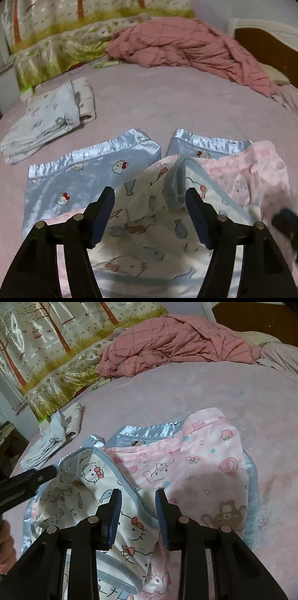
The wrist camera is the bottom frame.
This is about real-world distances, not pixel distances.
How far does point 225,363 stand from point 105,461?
568 millimetres

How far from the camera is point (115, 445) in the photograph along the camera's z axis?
0.309m

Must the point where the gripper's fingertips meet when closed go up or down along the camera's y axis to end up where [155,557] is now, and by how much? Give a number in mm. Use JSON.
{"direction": "down", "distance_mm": 73}

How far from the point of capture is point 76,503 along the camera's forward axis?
0.195 meters

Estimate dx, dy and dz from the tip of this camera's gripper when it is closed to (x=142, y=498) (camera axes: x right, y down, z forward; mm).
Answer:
(1, 18, 43)

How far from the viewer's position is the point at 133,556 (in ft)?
0.397

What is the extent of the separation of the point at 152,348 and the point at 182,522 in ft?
2.778

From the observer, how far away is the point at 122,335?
0.651 metres

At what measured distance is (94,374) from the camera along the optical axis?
3.291 feet

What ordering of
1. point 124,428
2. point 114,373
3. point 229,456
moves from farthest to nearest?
point 114,373 > point 124,428 > point 229,456

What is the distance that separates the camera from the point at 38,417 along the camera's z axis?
3.166 ft

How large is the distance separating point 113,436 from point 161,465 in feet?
0.521

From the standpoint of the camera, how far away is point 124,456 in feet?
0.905

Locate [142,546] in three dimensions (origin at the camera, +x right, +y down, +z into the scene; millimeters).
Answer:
(-5, 104, 128)

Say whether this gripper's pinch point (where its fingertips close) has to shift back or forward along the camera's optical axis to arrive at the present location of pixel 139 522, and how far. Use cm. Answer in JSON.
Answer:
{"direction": "forward", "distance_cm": 2.0}

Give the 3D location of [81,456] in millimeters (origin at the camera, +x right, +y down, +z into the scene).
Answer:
(-113, 9, 219)

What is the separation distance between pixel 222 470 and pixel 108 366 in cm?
85.5

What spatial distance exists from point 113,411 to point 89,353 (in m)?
0.818

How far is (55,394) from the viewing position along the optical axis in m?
0.923

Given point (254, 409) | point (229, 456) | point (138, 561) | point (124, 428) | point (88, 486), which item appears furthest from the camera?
point (124, 428)

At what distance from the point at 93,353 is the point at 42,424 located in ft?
2.287

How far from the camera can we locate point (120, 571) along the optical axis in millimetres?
106

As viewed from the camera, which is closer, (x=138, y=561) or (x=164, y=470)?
(x=138, y=561)

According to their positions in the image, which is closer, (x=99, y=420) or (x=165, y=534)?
(x=165, y=534)

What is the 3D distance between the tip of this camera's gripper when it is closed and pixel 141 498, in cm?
4.6

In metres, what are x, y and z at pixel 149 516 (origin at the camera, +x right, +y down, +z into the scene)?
(0.001, 0.074, 0.147)

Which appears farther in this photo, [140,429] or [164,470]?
[140,429]
